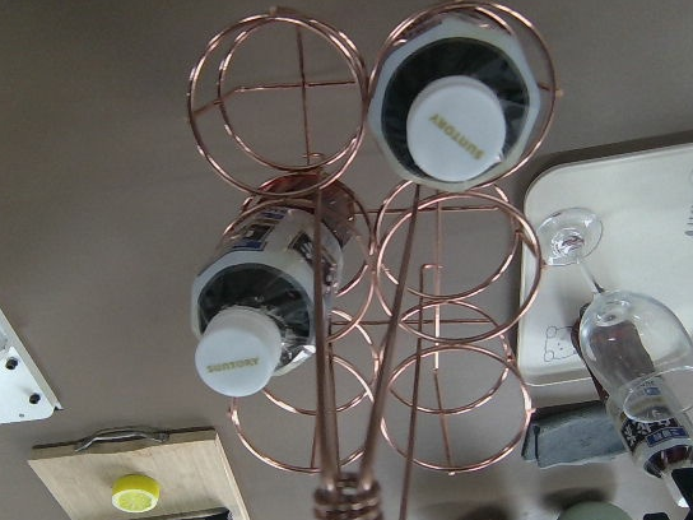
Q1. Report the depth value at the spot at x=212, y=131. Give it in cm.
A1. 48.5 cm

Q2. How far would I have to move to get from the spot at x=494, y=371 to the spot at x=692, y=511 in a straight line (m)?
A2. 0.255 m

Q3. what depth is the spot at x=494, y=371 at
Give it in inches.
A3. 26.7 in

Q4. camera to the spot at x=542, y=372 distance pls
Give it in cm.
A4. 68.0 cm

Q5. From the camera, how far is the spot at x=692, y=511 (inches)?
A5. 17.7 in

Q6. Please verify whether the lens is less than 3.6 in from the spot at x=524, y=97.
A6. no

